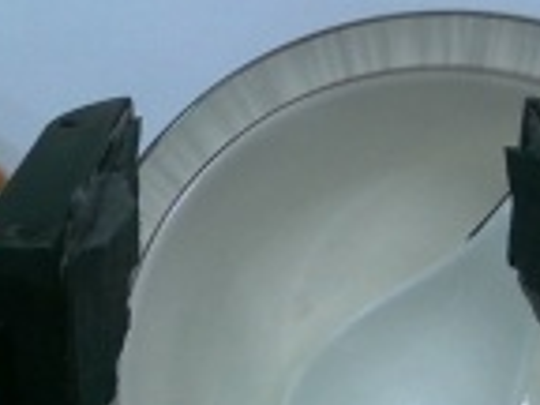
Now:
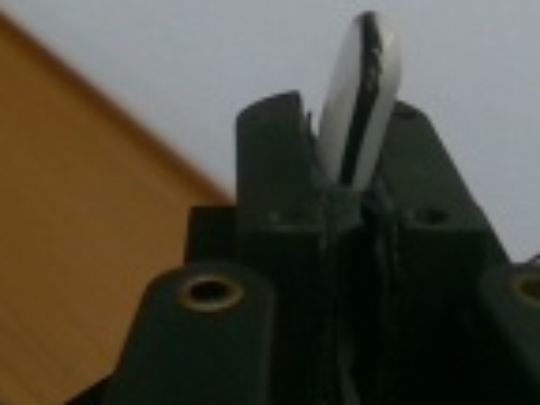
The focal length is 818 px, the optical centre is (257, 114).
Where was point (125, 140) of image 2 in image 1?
out of view
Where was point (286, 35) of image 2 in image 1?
out of view
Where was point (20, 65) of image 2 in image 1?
out of view
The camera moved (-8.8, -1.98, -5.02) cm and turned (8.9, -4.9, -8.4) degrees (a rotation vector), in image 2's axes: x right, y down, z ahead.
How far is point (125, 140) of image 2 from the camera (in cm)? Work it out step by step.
Match in image 1: out of view, so can't triangulate
Depth: about 34.9 cm
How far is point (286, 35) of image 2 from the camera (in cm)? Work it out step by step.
Match in image 1: out of view, so can't triangulate
Depth: about 38.9 cm
